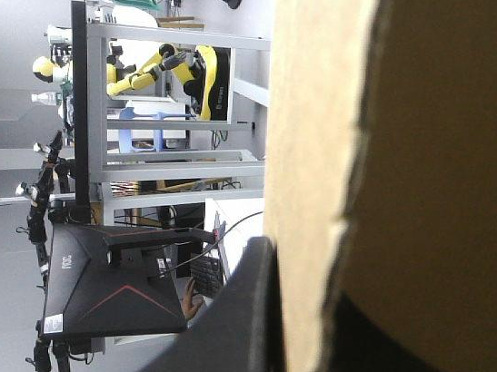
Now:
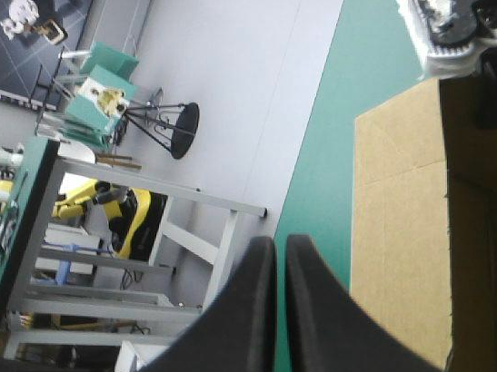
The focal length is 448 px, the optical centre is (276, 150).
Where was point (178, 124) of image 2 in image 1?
out of view
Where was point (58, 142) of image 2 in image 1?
[84, 5]
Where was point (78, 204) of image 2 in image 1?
[147, 72]
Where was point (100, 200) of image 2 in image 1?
[167, 66]
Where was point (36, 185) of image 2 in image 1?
[76, 56]
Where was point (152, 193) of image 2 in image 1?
[216, 50]
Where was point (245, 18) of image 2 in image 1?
out of view
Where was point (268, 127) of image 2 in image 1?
out of view
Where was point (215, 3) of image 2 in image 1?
out of view
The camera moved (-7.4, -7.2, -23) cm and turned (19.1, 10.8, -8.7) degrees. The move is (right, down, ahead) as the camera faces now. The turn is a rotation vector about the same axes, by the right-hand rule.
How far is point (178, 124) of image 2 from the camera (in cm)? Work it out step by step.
Same point in image 1: out of view, so can't triangulate
Depth ~ 388.1 cm
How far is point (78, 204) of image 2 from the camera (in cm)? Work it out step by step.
Same point in image 1: (147, 72)
Lens distortion: small
With the camera's turn undone = (147, 72) rotated by (-19.1, -10.8, 8.7) degrees = (53, 196)
Parallax in x = 53 - 78 = -25 px
Pixels from centre = 53 - 276 = -223 px
Depth = (focal length * move right - pixels from centre * move ahead) / parallax = (448 * (-7.4) - (-223) * (-23)) / (-25) = (-3315.2 - 5129) / (-25) = -8444.2 / (-25) = 337.8 cm
